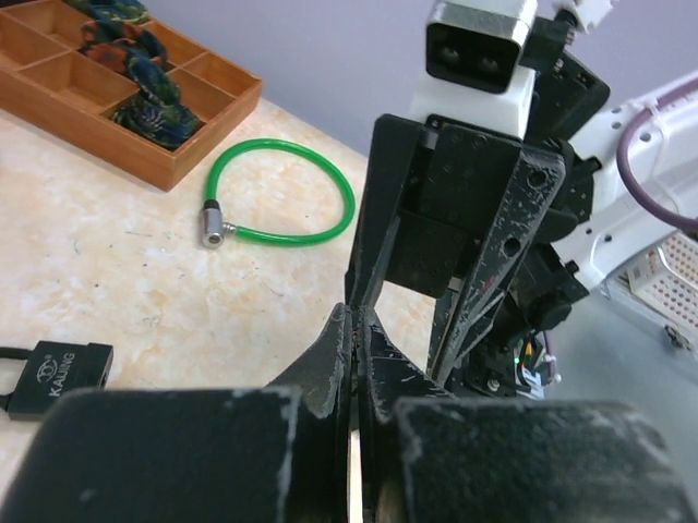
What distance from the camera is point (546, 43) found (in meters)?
0.18

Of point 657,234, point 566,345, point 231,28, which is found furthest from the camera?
point 231,28

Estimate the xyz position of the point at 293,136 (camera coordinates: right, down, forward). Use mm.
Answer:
(-94, -195, 662)

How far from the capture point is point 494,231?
199 mm

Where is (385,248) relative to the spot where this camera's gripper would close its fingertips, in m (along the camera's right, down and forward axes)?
(0.015, -0.026, 0.065)

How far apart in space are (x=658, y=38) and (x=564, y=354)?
449mm

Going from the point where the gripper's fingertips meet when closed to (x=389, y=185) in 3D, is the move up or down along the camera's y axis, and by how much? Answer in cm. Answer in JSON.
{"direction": "up", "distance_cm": 5.6}

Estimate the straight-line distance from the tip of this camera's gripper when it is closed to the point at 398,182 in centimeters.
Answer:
8.4

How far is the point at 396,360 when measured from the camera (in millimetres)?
96

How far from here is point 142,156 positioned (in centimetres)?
44.4

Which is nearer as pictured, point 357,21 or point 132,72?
point 132,72

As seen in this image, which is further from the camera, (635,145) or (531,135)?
(635,145)

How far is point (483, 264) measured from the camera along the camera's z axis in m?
0.20

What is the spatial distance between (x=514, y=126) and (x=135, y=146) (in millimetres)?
391

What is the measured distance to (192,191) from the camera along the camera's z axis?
489 millimetres

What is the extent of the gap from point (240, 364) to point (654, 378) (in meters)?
0.65

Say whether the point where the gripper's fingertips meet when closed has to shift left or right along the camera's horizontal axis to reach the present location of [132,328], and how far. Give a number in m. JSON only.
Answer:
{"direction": "left", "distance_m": 0.188}

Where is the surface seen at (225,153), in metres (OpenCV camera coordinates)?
(-0.166, -0.140, 0.545)

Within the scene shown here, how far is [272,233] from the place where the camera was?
19.80 inches

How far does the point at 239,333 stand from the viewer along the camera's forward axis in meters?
0.40

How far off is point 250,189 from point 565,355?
49.1cm

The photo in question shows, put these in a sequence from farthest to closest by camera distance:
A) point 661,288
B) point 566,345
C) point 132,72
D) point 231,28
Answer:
point 661,288
point 231,28
point 566,345
point 132,72

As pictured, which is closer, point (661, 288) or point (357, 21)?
point (357, 21)

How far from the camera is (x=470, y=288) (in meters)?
0.20

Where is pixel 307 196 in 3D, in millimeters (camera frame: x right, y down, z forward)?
(-65, -89, 579)

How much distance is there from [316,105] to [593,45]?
1.391ft

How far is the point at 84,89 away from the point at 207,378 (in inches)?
15.38
